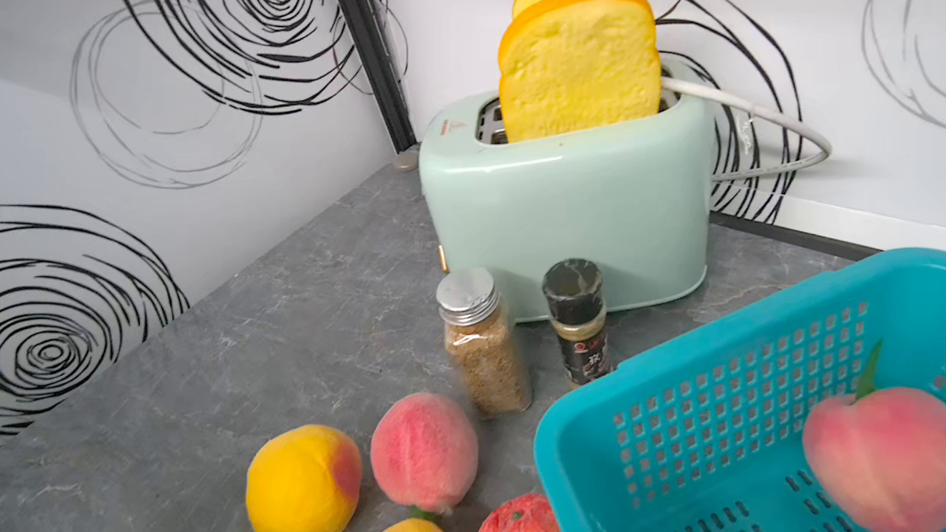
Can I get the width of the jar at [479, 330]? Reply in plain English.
0.048 m, roughly.

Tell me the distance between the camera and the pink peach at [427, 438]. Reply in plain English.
Its depth is about 0.306 m.

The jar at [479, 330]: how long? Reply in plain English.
That's around 0.114 m.

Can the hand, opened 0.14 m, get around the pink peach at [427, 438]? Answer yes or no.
Yes.

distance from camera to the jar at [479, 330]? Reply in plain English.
Approximately 0.333 m.

